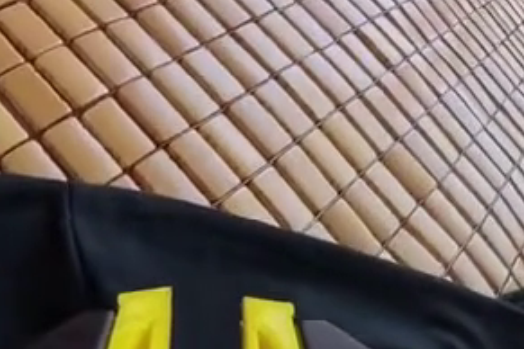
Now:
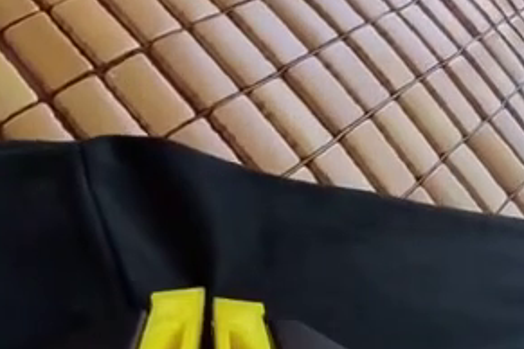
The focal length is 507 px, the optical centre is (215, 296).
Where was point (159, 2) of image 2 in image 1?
[122, 52]
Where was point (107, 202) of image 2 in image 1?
[82, 226]
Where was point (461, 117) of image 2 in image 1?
[376, 139]
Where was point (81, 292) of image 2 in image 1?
[73, 292]
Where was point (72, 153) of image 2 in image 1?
[61, 186]
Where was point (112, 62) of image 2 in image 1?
[87, 104]
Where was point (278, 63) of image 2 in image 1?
[220, 102]
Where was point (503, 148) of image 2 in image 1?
[412, 163]
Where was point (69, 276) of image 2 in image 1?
[63, 280]
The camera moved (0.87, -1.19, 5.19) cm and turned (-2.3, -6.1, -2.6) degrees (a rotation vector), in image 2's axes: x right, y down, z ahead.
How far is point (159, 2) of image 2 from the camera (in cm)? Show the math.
In image 1: (122, 52)
Lens distortion: too large to triangulate
Depth ≈ 23.5 cm
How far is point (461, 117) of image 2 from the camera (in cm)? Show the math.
In image 1: (376, 139)
Lens distortion: too large to triangulate
Depth ≈ 27.6 cm
